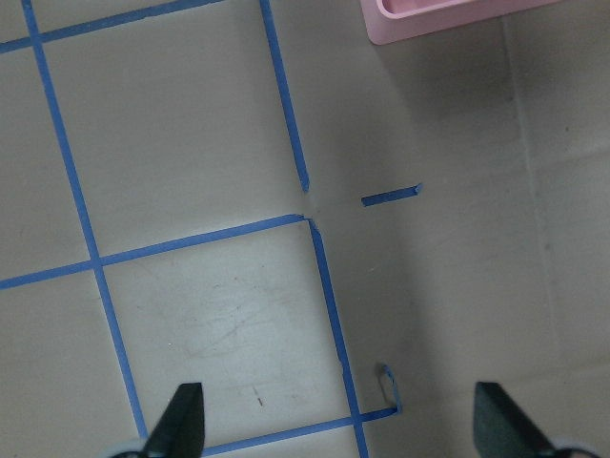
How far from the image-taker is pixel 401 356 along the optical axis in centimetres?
49.3

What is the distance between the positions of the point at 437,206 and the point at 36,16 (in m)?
0.464

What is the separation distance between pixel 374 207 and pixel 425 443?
0.905ft

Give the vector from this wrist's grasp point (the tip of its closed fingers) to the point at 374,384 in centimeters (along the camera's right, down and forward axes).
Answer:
(6.2, 11.4, 33.6)

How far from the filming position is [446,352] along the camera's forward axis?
49.3 centimetres

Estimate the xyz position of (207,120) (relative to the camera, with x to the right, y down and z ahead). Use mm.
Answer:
(-106, -116, 466)

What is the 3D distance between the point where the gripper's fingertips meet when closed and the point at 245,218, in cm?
33.4

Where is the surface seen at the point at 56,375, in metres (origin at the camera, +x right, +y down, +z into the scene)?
(-0.280, 0.161, 0.492)

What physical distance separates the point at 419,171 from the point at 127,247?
12.84 inches

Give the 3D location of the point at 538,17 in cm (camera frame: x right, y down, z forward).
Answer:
(23.9, -22.1, 45.7)

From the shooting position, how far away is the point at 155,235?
478mm

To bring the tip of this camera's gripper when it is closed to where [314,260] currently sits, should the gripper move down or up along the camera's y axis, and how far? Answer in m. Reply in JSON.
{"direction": "up", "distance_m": 0.026}

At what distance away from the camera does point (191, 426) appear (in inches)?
5.14

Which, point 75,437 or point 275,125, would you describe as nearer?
point 275,125

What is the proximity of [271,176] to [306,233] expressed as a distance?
0.071 metres

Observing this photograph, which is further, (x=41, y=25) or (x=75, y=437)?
(x=75, y=437)

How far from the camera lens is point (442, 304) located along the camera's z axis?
488mm

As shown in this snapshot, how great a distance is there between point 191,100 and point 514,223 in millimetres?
370

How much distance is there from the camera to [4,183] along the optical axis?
0.471 meters

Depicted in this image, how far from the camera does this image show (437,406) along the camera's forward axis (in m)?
0.499

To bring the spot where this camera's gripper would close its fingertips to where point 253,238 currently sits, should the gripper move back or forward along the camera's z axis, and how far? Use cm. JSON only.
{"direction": "forward", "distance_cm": 31.9}

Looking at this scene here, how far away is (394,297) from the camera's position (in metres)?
0.487

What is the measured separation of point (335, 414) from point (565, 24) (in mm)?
487

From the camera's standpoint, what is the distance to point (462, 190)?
1.560 feet
